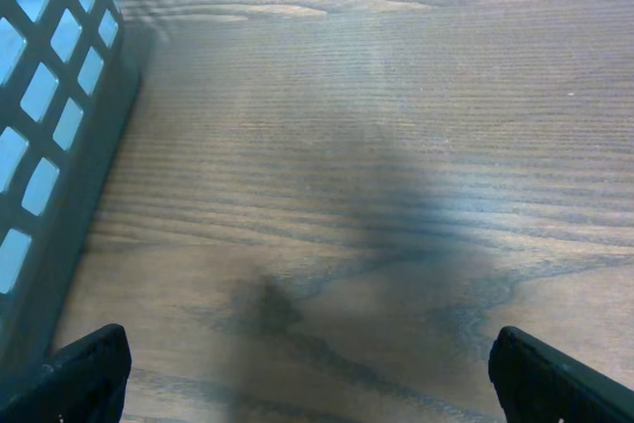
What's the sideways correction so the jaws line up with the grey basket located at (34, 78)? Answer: Left by 0.117 meters
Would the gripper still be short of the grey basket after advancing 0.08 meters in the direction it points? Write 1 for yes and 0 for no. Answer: 1
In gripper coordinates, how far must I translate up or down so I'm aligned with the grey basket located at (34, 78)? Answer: Up by 0.052 meters
